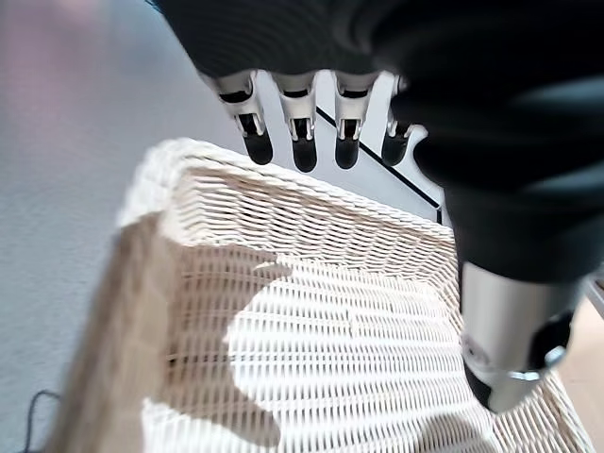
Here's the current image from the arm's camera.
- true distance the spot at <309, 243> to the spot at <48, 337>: 0.18 meters
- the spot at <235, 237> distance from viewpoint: 0.24 meters
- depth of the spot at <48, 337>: 0.16 meters
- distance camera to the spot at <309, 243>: 0.27 meters
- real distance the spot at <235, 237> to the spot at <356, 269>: 0.13 meters
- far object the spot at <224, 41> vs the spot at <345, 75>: the spot at <345, 75>
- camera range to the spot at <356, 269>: 0.30 meters
